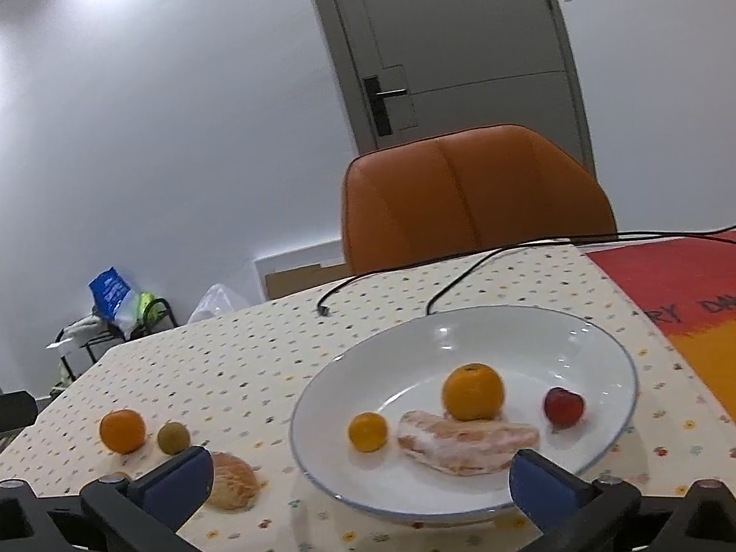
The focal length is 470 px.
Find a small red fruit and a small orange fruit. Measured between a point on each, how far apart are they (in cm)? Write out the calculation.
Small red fruit: pixel (564, 407), depth ≈ 24.4 cm
Small orange fruit: pixel (368, 432), depth ≈ 28.0 cm
Difference across the image ≈ 11.2 cm
Depth difference = 28.0 − 24.4 = 3.6 cm
Distance = √(difference across the image² + depth difference²) = √(11.2² + 3.6²) = 11.8 cm
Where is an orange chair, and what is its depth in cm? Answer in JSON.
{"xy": [477, 197], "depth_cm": 74.3}
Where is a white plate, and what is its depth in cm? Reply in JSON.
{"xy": [604, 446], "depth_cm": 18.5}
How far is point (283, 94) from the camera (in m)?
1.579
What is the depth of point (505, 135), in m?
0.734
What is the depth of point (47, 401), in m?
2.392
